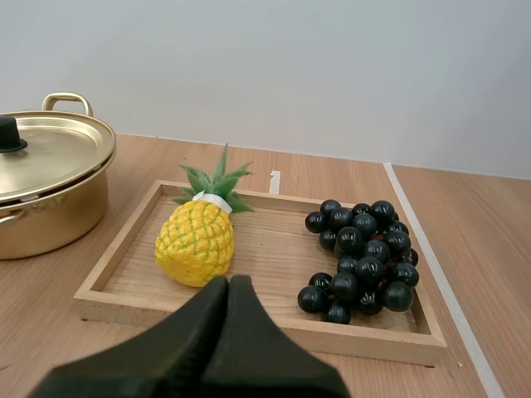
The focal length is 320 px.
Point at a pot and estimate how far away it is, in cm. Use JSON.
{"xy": [56, 153], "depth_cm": 28.1}
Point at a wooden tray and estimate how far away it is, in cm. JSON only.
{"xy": [126, 290], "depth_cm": 24.9}
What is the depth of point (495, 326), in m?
0.262
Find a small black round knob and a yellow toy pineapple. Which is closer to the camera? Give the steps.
Small black round knob: at (12, 143), depth: about 27.2 cm
Yellow toy pineapple: at (194, 244), depth: about 22.4 cm
Depths: 22.4 < 27.2
Closer to the camera: yellow toy pineapple
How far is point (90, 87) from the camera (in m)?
0.455
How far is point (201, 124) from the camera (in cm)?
47.5
